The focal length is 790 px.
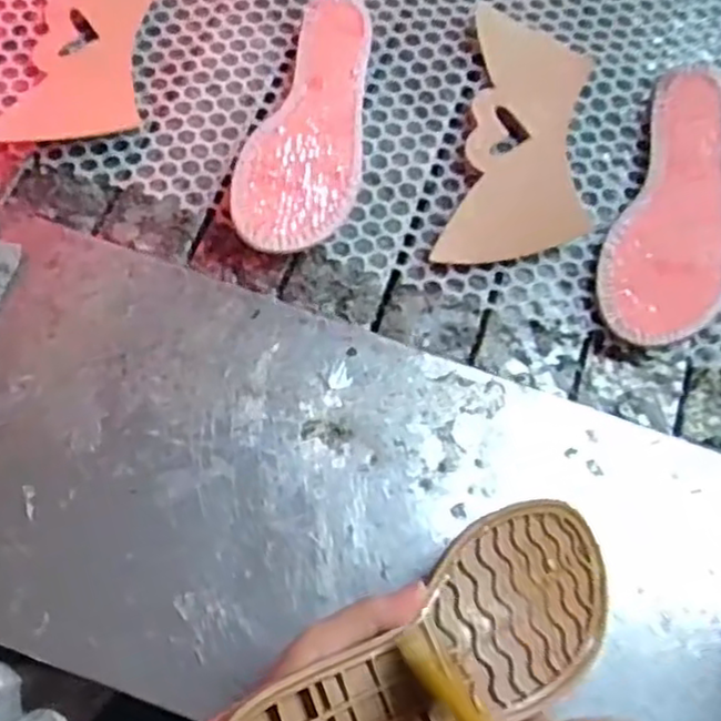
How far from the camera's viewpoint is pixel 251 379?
0.457 meters

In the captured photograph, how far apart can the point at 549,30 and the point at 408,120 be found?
0.483 feet

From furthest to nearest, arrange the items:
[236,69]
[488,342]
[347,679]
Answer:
[236,69] → [488,342] → [347,679]

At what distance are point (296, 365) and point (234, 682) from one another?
7.05 inches

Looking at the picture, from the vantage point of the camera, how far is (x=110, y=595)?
1.309 feet

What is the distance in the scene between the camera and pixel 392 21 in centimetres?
61.4

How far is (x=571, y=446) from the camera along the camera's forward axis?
0.465 metres

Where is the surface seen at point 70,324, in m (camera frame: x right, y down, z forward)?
(-0.173, -0.021, 0.453)

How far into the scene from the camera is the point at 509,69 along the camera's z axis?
0.593 metres

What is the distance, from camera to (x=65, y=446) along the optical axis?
425mm

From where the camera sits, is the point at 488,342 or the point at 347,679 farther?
the point at 488,342

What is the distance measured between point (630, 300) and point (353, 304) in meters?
0.179

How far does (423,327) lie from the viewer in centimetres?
51.9

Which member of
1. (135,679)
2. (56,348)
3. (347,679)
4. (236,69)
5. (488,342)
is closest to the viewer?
(347,679)

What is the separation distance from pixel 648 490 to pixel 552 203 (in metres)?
0.210

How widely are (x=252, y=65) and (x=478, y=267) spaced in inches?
8.94

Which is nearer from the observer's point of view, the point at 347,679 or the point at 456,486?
the point at 347,679

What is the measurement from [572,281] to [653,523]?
169 millimetres

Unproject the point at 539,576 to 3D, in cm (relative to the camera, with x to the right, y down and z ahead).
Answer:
(9.0, 11.0, 40.8)

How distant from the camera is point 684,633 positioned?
42.6 cm

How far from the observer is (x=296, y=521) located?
428mm

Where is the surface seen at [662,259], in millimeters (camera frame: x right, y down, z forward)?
(196, -66, 540)

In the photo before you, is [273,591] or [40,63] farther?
[40,63]
